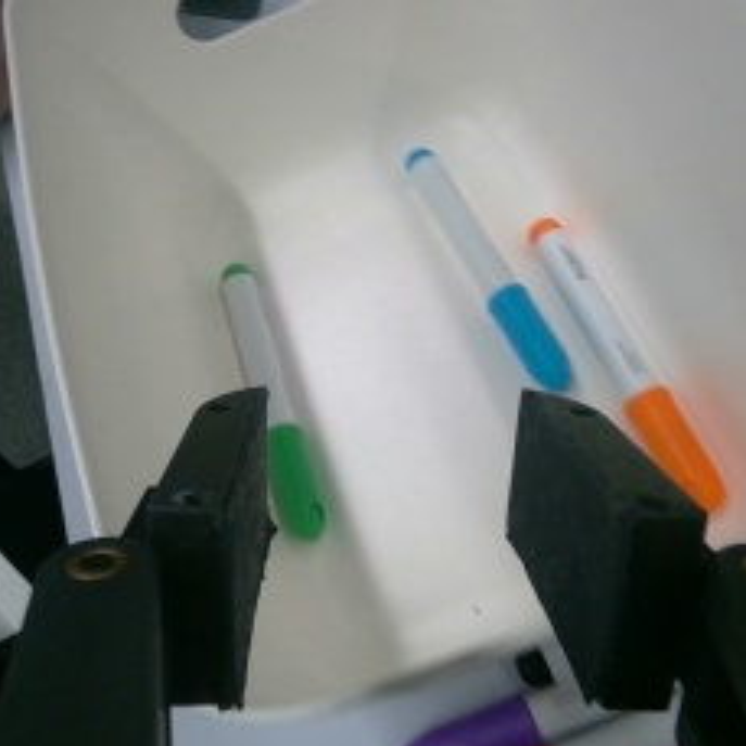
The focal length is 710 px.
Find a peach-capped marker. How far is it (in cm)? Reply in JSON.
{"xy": [675, 447], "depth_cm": 24.2}
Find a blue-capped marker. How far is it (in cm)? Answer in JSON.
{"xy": [522, 320], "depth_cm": 27.4}
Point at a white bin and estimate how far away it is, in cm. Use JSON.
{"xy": [666, 122], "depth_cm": 22.1}
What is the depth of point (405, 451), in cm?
28.0
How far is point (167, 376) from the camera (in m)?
0.220
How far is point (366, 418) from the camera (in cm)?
29.0
